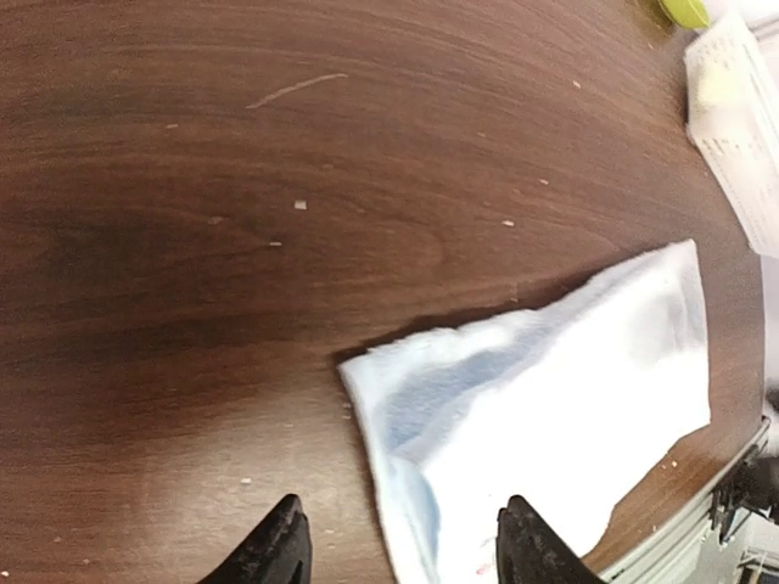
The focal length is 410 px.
Prompt: Does the towel located at 553,404 lie on the left-hand or right-hand side of the gripper?
Response: Right.

Prompt: Along the gripper's pointing direction, how far is the fingertip plane from the towel located at 553,404?
Response: 0.111 m.

